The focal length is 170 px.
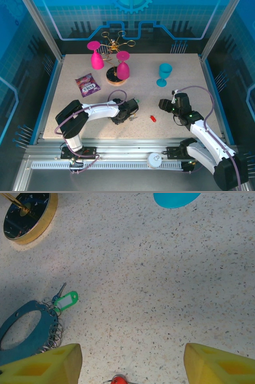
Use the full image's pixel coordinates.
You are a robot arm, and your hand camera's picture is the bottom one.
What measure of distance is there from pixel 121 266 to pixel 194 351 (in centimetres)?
19.0

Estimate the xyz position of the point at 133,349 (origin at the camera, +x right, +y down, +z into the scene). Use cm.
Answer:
(0.8, 7.6, 21.2)

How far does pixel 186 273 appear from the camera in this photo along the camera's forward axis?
0.689 feet

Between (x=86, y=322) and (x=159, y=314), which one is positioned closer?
(x=159, y=314)

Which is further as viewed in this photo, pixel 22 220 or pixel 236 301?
pixel 22 220

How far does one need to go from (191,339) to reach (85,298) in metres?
0.162

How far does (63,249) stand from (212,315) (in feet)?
0.903

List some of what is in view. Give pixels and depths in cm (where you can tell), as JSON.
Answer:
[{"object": "keyring", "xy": [15, 346]}, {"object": "green-tagged key", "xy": [66, 301], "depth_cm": 28.3}]

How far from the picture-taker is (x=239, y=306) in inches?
6.93

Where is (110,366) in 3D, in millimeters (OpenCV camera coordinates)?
(-21, 100, 219)

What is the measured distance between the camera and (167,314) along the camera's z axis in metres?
0.206

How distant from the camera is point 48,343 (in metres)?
0.272

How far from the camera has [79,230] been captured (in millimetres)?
320

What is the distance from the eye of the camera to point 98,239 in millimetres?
291

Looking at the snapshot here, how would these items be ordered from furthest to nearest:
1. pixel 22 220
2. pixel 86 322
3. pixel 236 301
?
pixel 22 220 > pixel 86 322 > pixel 236 301

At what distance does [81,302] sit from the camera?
0.882 feet

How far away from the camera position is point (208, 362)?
6.8 cm

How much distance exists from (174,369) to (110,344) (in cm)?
8.6
